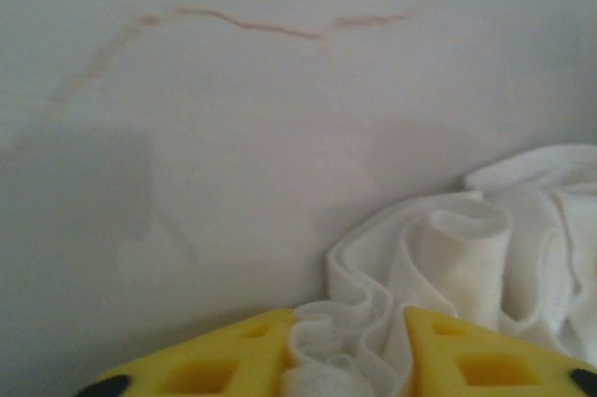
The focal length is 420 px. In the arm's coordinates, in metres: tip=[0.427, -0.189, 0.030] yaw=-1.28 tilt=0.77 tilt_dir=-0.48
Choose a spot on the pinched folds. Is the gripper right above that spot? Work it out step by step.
Pinched folds: at (359, 341)
Going straight down, the gripper lands at: (350, 330)
Offset right in the picture ≈ -0.004 m
Offset up in the picture ≈ 0.001 m
Picture right, in the arm's axes = (cos(yaw), sin(yaw)) = (cos(-1.28), sin(-1.28)) = (0.287, -0.958)
Picture up, in the arm's axes = (-sin(yaw), cos(yaw)) = (0.958, 0.287)
Move = offset right * picture right + offset up * picture up = -0.004 * (0.287, -0.958) + 0.001 * (0.958, 0.287) = (0.000, 0.004) m
Target = tip + move = (0.427, -0.189) + (0.000, 0.004) = (0.427, -0.185) m
Length of the move = sqrt(0.000^2 + 0.004^2) = 0.004 m
Lined up (within 0.02 m)? 0.004 < 0.02, so yes
